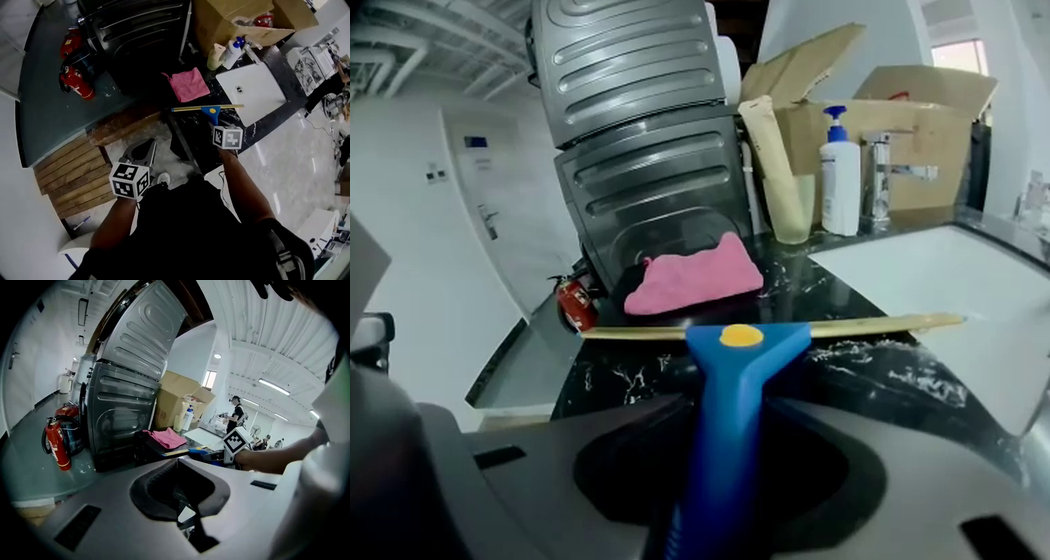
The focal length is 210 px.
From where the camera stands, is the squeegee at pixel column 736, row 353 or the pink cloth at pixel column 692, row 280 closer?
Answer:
The squeegee, by the look of it.
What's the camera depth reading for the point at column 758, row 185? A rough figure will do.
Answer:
Its depth is about 58 centimetres.
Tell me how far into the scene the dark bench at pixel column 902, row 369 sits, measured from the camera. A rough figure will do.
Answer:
Depth: 8 centimetres.
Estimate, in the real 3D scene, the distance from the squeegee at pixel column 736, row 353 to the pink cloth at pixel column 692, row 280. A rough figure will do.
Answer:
Just about 14 centimetres.
